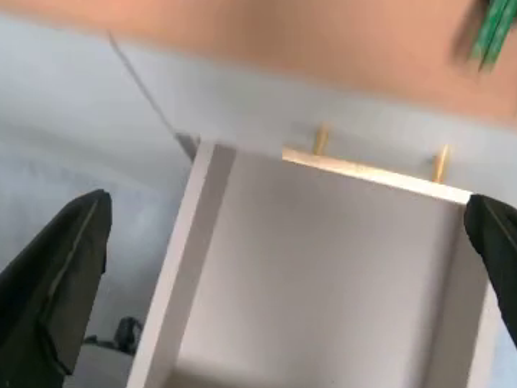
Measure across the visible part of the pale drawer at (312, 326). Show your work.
True size ≈ 36.9 cm
Opposite edges: (152, 300), (492, 356)
Size in pixels = √((492 - 152)² + (356 - 300)²) = 345 px
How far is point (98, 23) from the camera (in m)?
0.294
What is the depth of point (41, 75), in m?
0.454
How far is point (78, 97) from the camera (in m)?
0.492
